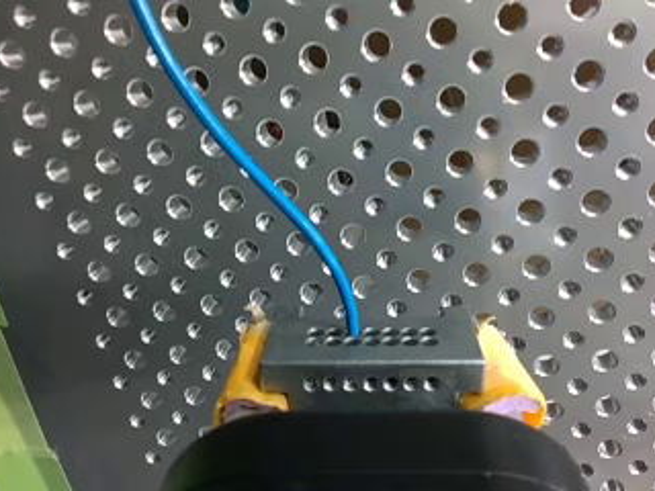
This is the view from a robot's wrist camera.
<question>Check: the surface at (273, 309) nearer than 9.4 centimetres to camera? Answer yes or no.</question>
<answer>no</answer>
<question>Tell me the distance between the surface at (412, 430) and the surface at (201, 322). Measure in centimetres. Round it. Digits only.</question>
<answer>17</answer>
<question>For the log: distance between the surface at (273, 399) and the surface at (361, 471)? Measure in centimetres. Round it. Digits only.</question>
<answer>4</answer>
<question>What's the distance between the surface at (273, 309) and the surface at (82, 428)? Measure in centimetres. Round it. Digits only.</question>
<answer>11</answer>
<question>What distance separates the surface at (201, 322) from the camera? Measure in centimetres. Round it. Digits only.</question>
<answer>24</answer>
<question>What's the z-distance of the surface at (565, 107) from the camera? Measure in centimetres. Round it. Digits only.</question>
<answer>19</answer>
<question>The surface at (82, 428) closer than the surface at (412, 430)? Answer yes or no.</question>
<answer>no</answer>
